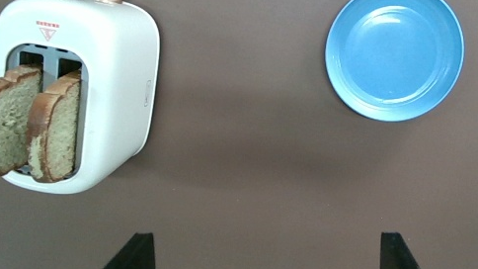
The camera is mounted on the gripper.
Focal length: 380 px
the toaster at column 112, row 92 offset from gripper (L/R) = 19.5 centimetres left
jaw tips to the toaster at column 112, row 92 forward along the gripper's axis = 27.1 centimetres
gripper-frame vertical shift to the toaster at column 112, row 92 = 4.2 centimetres up
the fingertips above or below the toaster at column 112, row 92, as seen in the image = below
